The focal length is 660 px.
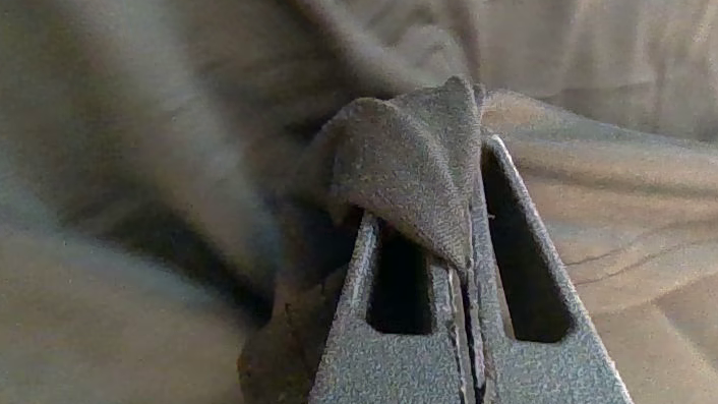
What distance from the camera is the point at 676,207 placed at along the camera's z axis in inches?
8.74

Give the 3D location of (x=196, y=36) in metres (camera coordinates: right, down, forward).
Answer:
(-0.034, -0.035, 0.138)

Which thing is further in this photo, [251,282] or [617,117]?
[617,117]

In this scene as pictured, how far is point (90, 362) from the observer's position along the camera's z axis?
133mm

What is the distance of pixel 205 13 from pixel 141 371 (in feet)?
0.244

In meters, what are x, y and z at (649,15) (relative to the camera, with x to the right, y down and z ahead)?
(0.096, -0.062, 0.214)

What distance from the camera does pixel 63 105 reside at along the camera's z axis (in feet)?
0.410

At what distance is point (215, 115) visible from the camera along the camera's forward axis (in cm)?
13.9

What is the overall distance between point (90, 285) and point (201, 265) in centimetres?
2.3

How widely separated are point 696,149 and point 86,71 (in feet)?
0.620

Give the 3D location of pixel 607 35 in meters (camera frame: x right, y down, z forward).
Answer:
(0.078, -0.053, 0.204)

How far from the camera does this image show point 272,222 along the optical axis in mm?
147

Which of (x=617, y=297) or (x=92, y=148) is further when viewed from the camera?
(x=617, y=297)

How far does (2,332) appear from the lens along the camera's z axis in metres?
0.124

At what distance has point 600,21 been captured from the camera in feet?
0.658

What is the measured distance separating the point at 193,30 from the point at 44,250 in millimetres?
52

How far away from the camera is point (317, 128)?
6.06 inches

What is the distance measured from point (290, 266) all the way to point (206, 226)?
19 millimetres

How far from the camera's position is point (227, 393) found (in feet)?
0.474

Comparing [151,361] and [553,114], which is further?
[553,114]

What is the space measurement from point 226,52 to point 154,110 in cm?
2.2
